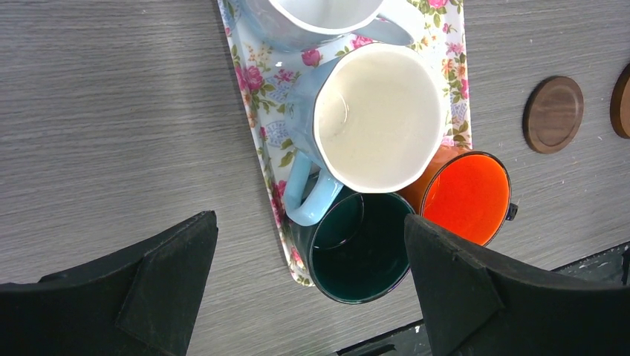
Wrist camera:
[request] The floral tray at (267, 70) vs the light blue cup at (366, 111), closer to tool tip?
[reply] light blue cup
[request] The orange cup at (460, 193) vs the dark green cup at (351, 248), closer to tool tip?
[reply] dark green cup
